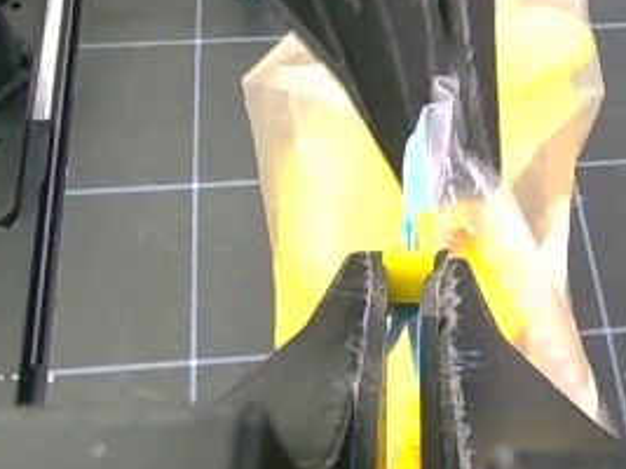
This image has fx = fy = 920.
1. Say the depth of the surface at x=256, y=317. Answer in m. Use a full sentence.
In this image, the depth of the surface at x=256, y=317 is roughly 0.490 meters.
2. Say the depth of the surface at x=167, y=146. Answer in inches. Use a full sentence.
The surface at x=167, y=146 sits 21.3 inches from the camera.
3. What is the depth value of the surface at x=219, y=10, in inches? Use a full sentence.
From where the picture was taken, the surface at x=219, y=10 is about 23.0 inches away.
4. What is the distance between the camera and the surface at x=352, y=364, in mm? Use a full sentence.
The distance between the lens and the surface at x=352, y=364 is 99 millimeters.
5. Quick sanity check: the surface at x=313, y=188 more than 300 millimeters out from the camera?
no
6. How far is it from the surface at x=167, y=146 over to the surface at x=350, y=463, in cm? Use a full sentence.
The real-world distance between the surface at x=167, y=146 and the surface at x=350, y=463 is approximately 47.3 centimeters.
